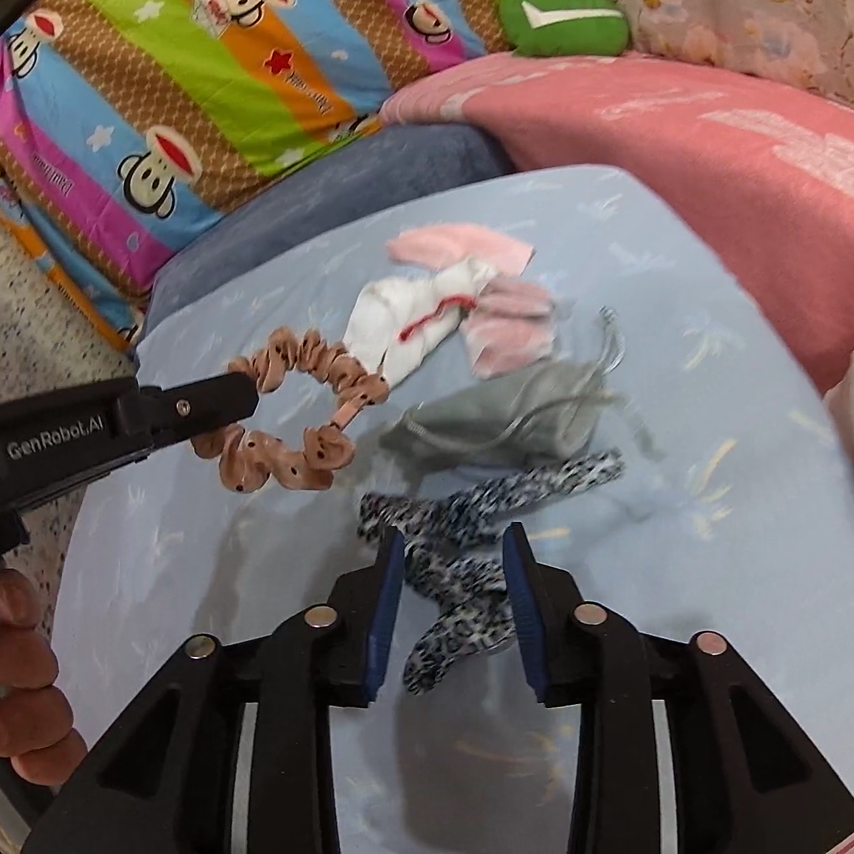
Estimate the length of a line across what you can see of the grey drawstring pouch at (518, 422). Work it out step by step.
Real size ≈ 4.2 cm
Edge pixels: (495, 377), (539, 463)
Apparent size = √((539 - 495)² + (463 - 377)²) = 97 px
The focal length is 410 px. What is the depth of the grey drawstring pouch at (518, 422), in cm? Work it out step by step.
Distance = focal length · real size / apparent size = 410 · 4.2 / 97 = 17.8 cm
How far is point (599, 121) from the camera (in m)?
0.34
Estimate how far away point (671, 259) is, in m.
0.24
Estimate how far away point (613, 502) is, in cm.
16.5
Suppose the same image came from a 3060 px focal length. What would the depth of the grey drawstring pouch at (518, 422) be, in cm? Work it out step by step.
Distance = focal length · real size / apparent size = 3060 · 4.2 / 97 = 132.5 cm
